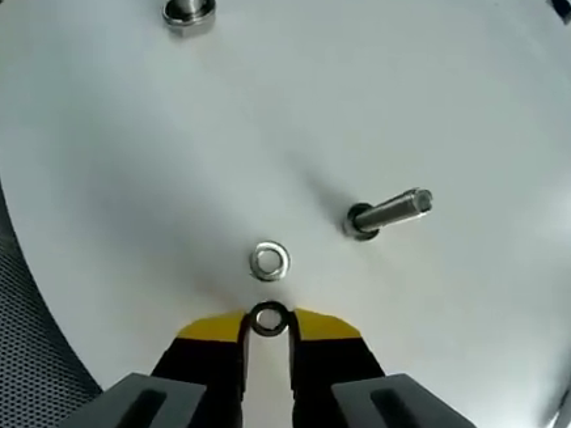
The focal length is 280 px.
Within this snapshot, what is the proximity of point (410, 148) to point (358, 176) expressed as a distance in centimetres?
4.4

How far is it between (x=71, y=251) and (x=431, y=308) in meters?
0.213

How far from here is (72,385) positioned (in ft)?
0.353

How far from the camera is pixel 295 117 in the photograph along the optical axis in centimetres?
15.3

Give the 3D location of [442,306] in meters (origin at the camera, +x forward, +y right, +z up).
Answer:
(0.146, 0.098, -0.059)

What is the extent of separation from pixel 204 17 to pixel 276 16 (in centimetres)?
5.5

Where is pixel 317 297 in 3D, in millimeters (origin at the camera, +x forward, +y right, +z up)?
(138, 17, -43)

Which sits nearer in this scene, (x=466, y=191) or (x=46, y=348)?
(x=46, y=348)

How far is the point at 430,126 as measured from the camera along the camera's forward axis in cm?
16.6

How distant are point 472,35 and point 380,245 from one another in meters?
0.260

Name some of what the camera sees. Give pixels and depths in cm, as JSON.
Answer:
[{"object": "dark washer", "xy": [269, 320], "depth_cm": 12.4}, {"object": "white table", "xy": [445, 33], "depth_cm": 19.3}, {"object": "slim threaded stud", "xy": [390, 212], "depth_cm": 10.4}]

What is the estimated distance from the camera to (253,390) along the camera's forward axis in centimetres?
12.5

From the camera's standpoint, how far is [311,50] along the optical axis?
0.536ft

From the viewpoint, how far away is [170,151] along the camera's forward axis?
14.0cm

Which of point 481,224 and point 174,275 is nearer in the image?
point 174,275

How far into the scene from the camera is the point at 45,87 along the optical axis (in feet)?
0.440

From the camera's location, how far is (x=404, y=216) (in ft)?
0.320
